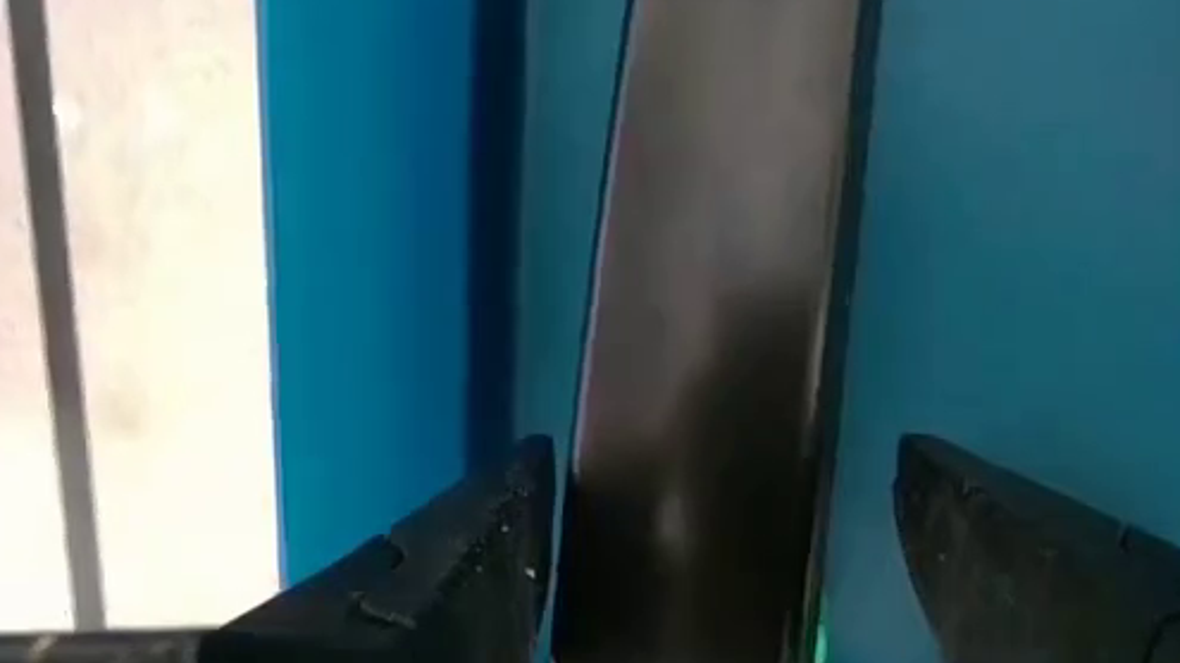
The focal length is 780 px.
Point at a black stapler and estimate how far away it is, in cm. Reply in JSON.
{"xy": [711, 244], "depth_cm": 9.9}
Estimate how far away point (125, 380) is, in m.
1.231
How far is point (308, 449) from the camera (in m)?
0.109
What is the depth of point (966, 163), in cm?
13.7
